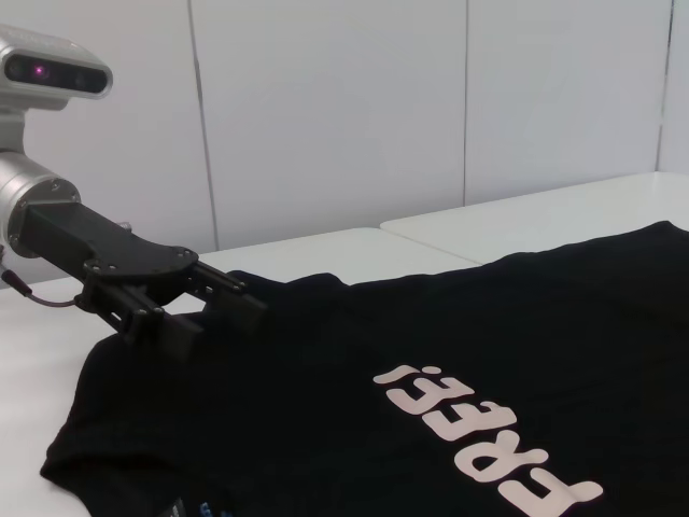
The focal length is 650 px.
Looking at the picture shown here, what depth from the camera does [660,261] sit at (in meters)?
0.690

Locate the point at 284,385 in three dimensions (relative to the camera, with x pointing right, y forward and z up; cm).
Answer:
(-4.6, 44.9, -8.6)

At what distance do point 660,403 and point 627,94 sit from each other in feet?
2.694

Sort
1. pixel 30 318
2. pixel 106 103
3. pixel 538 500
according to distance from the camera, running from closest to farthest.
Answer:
pixel 538 500 < pixel 30 318 < pixel 106 103

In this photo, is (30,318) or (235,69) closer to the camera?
(30,318)

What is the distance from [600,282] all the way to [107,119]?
0.582m

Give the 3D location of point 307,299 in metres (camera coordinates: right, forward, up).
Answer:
(-0.040, 0.593, -0.036)

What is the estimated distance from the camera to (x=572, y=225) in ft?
2.812

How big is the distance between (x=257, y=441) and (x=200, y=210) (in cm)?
52.5

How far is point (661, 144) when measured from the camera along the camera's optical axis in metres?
1.150

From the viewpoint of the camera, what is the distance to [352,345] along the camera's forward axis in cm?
50.7

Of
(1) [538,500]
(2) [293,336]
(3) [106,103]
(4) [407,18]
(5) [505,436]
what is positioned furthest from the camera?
(4) [407,18]

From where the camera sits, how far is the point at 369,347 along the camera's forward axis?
0.502 m

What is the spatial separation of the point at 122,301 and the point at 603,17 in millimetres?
935

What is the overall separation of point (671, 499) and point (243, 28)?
0.700m

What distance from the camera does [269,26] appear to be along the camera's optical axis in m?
0.827

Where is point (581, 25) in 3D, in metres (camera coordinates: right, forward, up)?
(0.358, 1.021, 0.364)

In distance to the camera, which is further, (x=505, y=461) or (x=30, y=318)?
(x=30, y=318)

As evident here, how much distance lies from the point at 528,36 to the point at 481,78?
98 millimetres

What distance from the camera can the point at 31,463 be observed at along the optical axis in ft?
1.246

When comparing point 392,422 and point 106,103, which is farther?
point 106,103

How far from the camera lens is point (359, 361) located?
481 millimetres

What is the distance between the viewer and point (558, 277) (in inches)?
25.67
